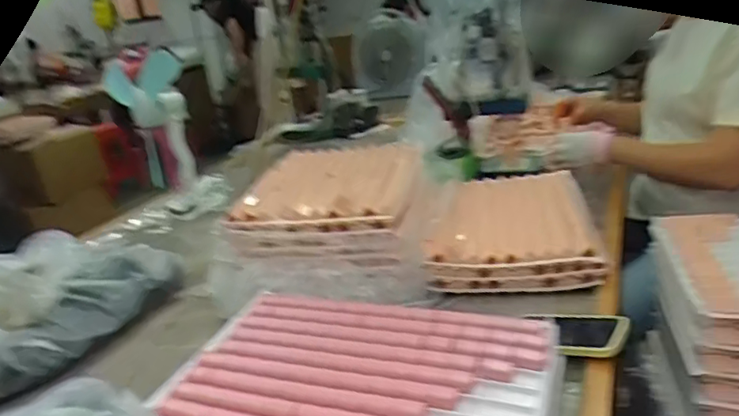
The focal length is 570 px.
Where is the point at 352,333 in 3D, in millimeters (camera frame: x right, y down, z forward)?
(-22, 163, 734)

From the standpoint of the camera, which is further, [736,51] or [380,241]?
[736,51]

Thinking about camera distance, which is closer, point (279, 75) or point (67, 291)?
point (67, 291)

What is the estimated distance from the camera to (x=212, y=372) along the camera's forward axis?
704 millimetres

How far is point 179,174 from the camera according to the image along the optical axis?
1.473 m

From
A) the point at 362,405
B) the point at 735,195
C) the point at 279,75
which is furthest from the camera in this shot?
the point at 279,75

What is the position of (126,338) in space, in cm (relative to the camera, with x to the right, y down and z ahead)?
(-40.0, 21.6, 93.5)

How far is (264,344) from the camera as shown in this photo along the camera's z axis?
0.744 metres

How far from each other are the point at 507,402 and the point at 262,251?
46.9cm

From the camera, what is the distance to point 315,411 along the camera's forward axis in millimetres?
610

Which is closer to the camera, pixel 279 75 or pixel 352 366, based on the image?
pixel 352 366

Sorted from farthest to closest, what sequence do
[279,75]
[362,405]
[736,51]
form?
[279,75], [736,51], [362,405]

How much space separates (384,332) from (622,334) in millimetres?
297

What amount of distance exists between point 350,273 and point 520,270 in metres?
0.268

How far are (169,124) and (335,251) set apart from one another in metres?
0.732

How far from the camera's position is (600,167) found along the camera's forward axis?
1.284m

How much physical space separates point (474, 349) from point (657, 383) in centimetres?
50.4

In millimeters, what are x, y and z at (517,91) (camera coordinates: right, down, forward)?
(370, -291, 1412)

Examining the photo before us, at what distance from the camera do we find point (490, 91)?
4.705ft

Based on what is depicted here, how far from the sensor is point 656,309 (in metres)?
1.082

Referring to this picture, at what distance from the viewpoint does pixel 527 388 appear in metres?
0.620

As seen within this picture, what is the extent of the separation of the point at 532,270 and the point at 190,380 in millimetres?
527

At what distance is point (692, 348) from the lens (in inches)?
29.85
